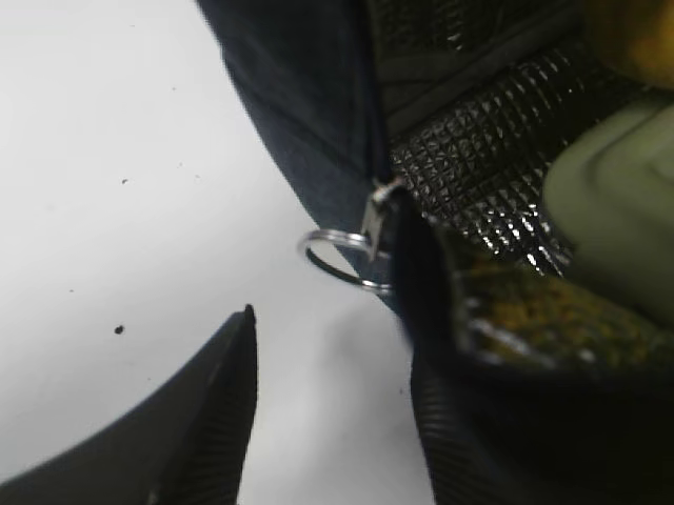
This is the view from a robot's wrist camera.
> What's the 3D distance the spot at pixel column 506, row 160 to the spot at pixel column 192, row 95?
They're about 141 mm apart.
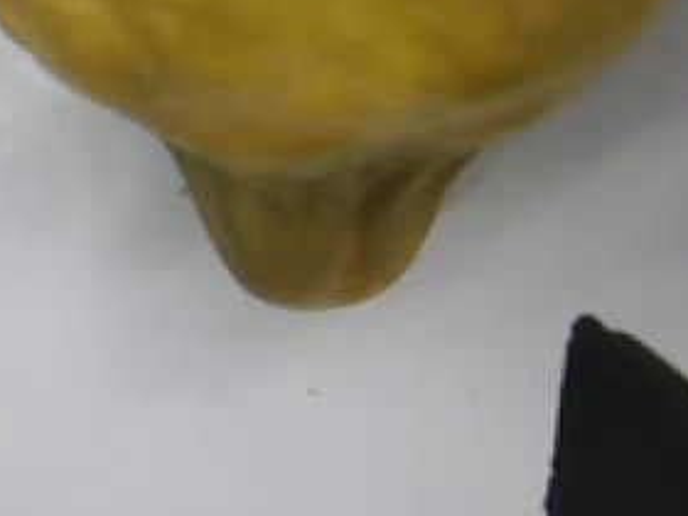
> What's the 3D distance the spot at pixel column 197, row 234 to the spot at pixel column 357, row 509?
They're about 50 mm apart.
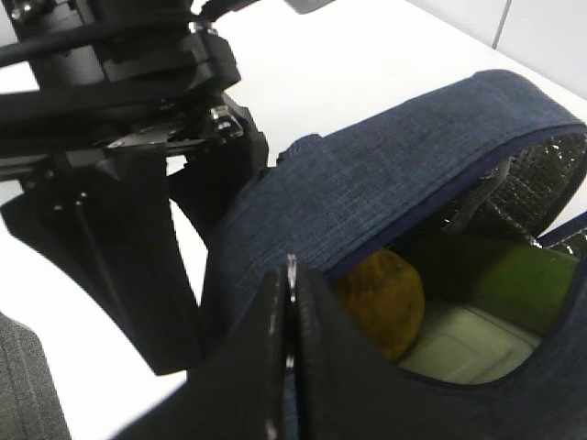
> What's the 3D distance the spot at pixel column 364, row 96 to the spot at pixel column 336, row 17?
They're about 184 mm apart.
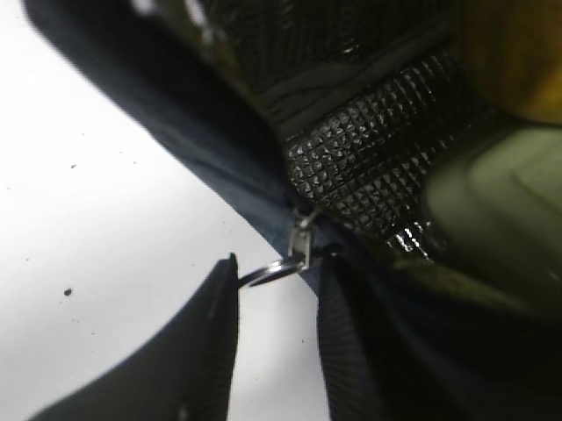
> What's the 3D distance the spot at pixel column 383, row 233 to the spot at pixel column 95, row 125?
They're about 160 mm apart.
